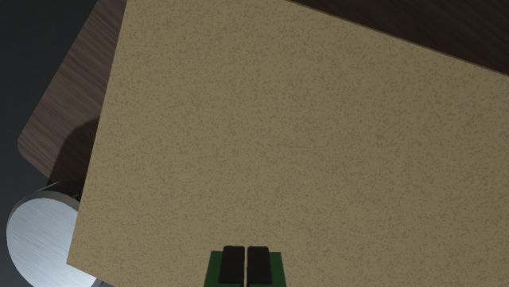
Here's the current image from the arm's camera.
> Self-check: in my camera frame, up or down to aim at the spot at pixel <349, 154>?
Shift up.
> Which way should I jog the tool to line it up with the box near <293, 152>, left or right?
My answer: right.
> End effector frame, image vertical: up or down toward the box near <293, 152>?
Head up to aim at the box near <293, 152>.
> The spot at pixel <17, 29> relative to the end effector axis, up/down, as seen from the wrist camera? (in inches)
It's 3.8 inches up.
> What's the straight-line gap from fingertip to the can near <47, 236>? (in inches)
Distance is 8.5 inches.
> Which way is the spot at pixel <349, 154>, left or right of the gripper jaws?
Easy: right.
